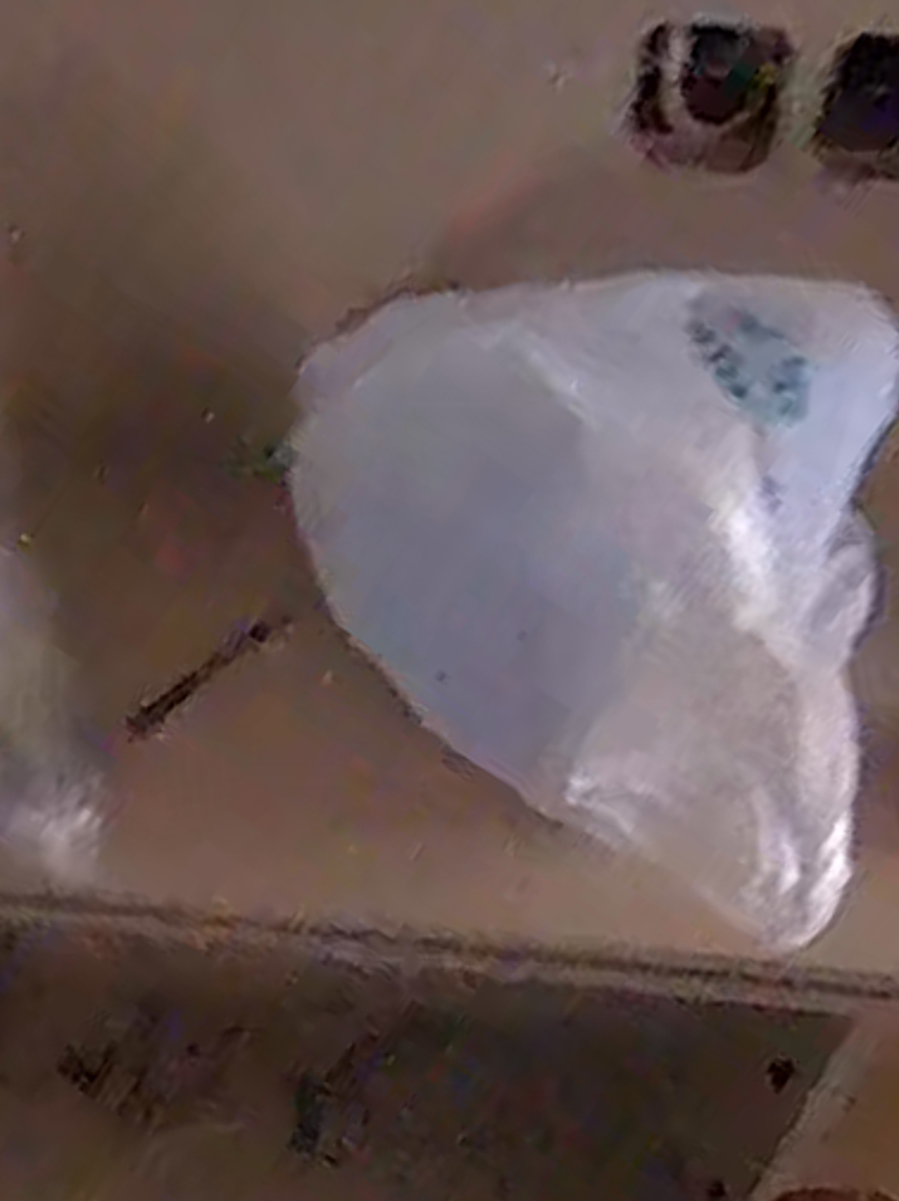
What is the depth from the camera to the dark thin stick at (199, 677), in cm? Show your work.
Edges: (127, 735), (286, 613)
Physical size across the view ≈ 10.4 cm
Apparent size = √((286 − 127)² + (735 − 613)²) = 200 px
Focal length ≈ 1490 px
Depth = focal length × physical size ÷ apparent size = 1490 × 10.4 ÷ 200 = 77.5 cm
